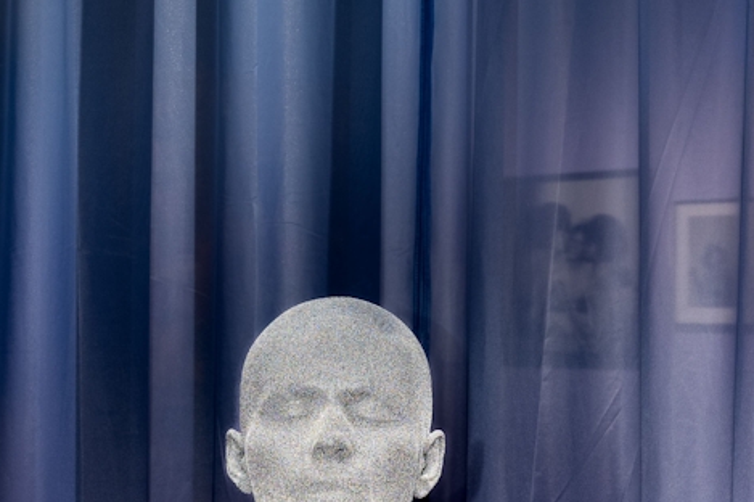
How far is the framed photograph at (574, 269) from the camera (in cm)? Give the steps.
Edges: (574, 174), (578, 368)
True size ≈ 28.1 cm
Size in pixels = sqrt((578 - 574)^2 + (368 - 174)^2) = 194 px
Focal length ≈ 1290 px
Distance from the camera = focal length * true size / size in pixels = 1290 * 28.1 / 194 = 186.9 cm
